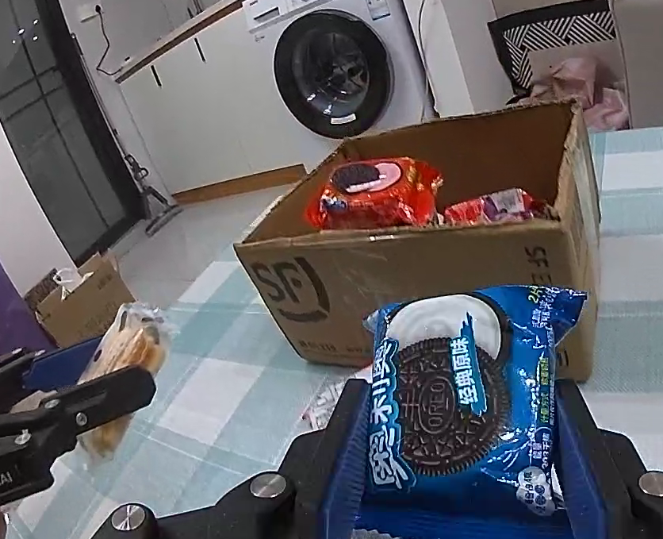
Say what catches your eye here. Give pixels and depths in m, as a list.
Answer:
- blue Oreo packet (469, 400): 0.101 m
- box (357, 273): 0.279 m

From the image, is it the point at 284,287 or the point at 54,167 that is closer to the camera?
the point at 284,287

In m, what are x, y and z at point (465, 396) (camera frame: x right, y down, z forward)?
(0.029, 0.028, 0.102)

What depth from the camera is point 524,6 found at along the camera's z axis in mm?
2176

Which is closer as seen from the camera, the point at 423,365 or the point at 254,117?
the point at 423,365

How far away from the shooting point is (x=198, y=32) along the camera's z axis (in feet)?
7.601

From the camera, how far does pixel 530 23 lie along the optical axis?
208.9 cm

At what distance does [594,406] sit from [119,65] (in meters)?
3.535

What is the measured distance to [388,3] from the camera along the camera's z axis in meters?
1.640

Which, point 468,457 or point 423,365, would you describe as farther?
point 423,365

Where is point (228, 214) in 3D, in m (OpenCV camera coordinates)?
(-0.602, -0.306, 2.743)

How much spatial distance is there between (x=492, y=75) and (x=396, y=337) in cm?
227.8

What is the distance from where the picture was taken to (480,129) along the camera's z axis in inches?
14.09

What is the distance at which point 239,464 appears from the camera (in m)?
0.319

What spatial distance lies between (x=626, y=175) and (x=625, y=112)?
1.484 metres

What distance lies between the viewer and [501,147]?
1.174 ft

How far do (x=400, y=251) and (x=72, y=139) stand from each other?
323.4 cm

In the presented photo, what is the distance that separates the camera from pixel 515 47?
2212mm
